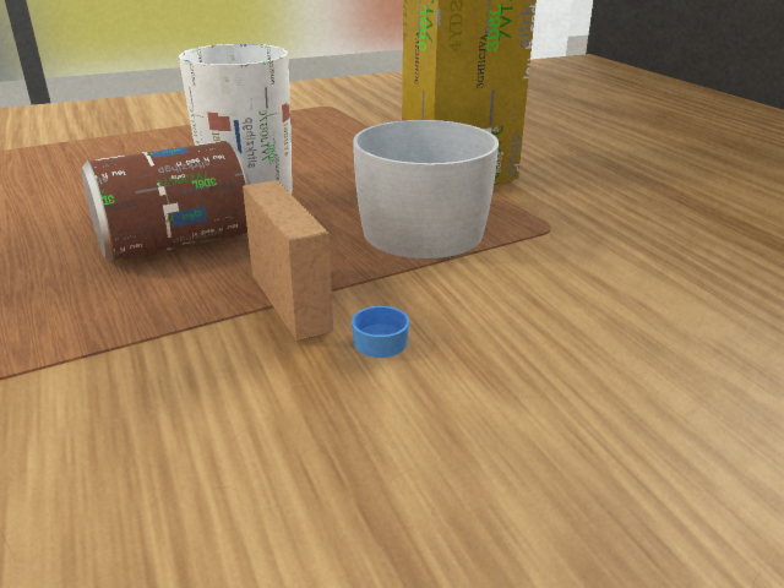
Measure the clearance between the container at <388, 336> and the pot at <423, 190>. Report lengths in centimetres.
9.3
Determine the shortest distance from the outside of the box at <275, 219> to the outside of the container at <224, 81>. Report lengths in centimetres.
11.5
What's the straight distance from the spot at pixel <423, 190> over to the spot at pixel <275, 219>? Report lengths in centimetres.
12.3
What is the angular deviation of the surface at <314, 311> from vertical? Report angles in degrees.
0
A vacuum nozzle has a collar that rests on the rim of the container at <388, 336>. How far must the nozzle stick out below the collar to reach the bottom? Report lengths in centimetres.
1.2
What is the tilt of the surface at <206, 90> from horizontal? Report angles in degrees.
88
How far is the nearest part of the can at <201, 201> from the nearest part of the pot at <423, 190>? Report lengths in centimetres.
7.9
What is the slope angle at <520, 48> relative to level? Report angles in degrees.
90
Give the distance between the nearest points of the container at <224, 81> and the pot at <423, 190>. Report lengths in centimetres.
7.9
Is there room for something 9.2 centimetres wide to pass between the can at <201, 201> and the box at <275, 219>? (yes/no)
No.
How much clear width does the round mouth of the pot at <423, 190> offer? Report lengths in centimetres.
10.5
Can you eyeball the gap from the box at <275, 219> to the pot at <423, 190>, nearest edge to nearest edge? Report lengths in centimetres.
6.8
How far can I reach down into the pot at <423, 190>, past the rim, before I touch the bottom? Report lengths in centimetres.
7.3
